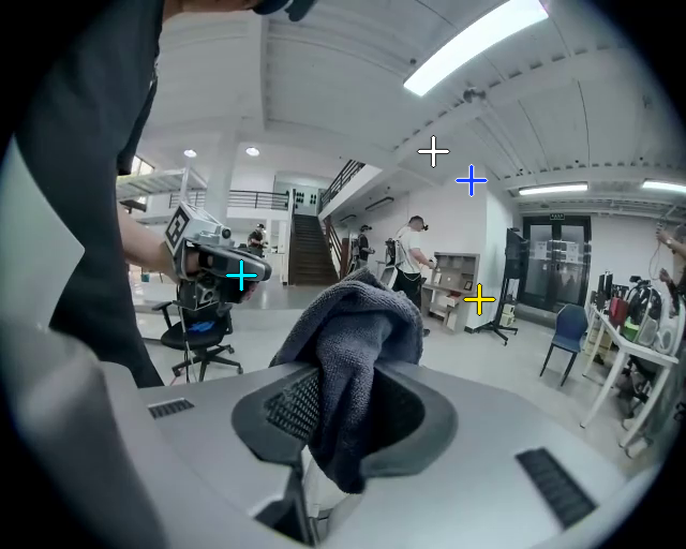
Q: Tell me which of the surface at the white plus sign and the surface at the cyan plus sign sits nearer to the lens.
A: surface at the cyan plus sign
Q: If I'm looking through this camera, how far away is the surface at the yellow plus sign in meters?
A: 2.24
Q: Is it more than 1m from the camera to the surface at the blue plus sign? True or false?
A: true
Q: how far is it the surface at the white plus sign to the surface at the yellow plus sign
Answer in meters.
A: 2.54
